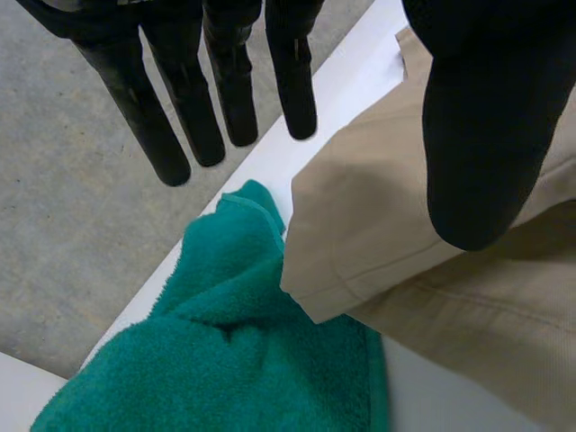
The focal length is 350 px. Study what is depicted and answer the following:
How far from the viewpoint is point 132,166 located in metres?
0.525

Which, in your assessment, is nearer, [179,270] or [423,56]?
[179,270]

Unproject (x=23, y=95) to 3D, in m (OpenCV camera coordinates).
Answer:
(-0.344, -0.160, 0.454)

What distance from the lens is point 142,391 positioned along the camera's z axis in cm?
19.5

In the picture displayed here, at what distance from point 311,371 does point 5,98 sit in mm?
509

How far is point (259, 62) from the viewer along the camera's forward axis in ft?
1.937

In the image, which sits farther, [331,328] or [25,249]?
[25,249]

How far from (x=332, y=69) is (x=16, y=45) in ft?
1.421

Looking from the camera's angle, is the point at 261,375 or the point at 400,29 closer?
the point at 261,375

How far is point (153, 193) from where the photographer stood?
544mm

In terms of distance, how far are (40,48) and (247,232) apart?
1.327ft

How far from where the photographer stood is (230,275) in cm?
26.0

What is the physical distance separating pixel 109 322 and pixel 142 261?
106 mm

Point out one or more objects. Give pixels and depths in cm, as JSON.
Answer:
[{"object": "green towel", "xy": [224, 360], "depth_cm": 20.4}]

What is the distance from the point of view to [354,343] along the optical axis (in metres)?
0.200

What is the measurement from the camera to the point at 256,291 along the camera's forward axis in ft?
0.723

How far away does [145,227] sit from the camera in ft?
1.791

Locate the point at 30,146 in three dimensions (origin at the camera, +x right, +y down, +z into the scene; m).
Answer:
(-0.343, -0.097, 0.465)
